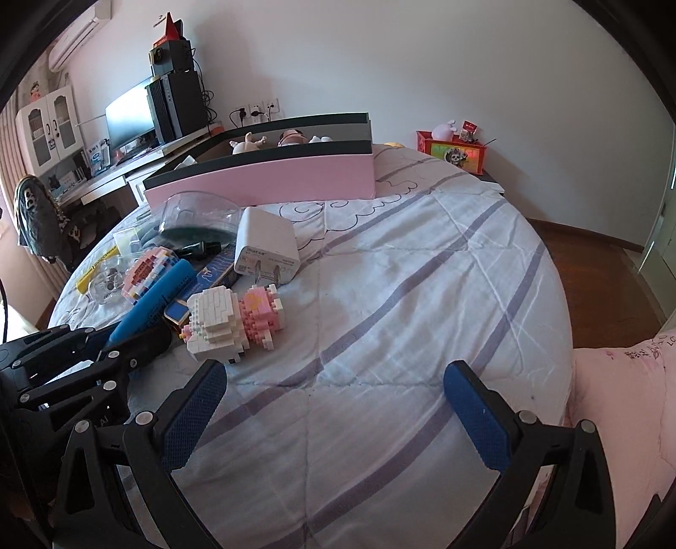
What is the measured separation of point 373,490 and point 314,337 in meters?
0.08

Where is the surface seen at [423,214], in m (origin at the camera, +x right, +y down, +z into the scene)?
(0.078, -0.064, 0.207)

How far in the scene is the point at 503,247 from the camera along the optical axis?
0.550ft

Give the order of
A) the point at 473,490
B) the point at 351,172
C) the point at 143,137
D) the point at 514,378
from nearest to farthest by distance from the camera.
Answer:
the point at 473,490, the point at 514,378, the point at 351,172, the point at 143,137

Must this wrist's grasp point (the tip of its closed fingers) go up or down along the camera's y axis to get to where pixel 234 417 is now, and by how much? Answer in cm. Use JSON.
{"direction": "down", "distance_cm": 2.1}

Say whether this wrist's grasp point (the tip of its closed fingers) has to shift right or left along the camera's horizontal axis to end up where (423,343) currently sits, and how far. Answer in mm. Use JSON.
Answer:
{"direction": "right", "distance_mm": 43}

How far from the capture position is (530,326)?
0.385 feet

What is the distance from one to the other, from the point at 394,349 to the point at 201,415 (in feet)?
0.30

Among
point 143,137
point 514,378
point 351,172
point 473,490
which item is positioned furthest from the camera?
point 143,137

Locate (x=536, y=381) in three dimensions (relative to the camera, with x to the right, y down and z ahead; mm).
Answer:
(102, 46, 95)

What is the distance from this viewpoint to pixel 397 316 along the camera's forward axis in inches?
5.30

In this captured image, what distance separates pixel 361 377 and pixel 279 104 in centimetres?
146.8

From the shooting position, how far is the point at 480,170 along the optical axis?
1.05 metres

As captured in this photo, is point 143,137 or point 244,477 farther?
point 143,137

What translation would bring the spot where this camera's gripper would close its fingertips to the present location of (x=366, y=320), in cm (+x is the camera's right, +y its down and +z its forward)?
(1.7, -2.0, 0.6)

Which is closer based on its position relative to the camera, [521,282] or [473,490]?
[473,490]

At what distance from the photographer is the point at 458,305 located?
0.14 m

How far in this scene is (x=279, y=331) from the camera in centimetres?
13.7

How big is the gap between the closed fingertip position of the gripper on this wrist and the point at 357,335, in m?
0.02

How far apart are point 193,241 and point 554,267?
0.30m

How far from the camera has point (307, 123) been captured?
38.4 cm

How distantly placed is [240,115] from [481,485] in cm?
161.8

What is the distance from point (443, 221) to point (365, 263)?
87 mm

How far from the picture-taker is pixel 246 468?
84 millimetres

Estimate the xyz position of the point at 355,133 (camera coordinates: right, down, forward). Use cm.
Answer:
(3.8, -26.7, 38.8)

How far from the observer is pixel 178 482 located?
3.00 inches

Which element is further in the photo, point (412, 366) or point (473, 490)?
point (412, 366)
